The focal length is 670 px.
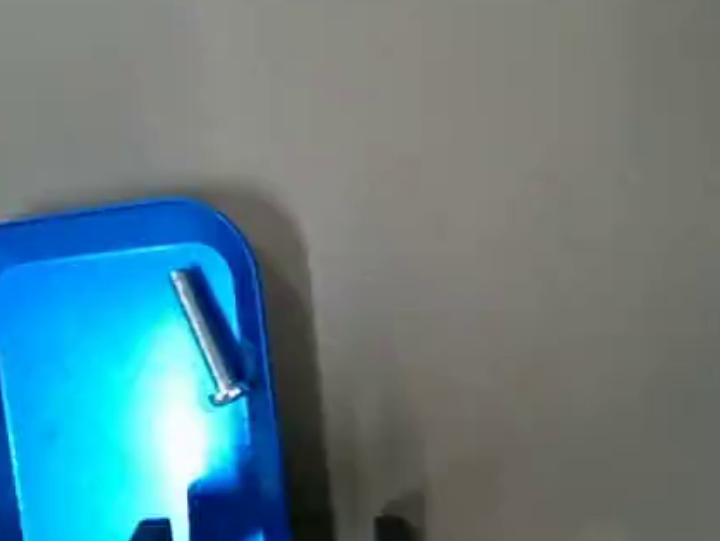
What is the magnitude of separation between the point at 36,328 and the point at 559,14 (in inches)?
5.65

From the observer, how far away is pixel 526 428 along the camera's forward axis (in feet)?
0.48

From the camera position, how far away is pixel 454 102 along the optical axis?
0.15 metres

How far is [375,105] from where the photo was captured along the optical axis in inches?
5.90

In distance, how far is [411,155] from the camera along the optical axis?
149 millimetres

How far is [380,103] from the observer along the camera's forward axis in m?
0.15

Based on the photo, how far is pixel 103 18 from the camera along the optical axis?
0.16 meters

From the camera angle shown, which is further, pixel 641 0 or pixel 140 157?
pixel 140 157

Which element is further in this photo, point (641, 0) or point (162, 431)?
point (162, 431)

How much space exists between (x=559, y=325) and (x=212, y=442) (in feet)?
0.28

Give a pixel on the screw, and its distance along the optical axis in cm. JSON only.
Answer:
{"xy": [203, 337], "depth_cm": 15.1}

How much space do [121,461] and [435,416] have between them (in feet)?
0.26

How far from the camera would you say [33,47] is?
16.7 cm

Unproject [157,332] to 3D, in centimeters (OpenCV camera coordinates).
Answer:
(-5.0, 1.5, 16.0)

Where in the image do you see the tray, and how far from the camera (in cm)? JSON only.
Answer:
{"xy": [52, 411], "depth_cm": 16.7}

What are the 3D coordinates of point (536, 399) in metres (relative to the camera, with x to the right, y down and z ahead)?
(0.038, 0.028, 0.145)

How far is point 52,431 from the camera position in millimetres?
167

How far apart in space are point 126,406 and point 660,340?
0.12m
